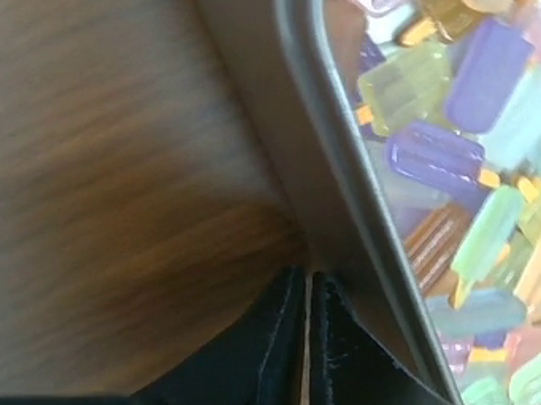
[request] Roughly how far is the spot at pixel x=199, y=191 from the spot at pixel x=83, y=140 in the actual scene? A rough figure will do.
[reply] 0.03 metres
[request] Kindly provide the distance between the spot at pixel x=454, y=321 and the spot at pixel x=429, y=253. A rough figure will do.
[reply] 0.02 metres
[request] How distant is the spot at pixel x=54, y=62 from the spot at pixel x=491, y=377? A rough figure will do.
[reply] 0.13 metres
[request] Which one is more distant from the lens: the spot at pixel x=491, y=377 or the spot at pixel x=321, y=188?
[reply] the spot at pixel x=491, y=377
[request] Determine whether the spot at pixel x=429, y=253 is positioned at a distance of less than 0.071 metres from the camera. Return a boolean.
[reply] false
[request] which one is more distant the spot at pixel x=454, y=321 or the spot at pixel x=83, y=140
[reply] the spot at pixel x=454, y=321
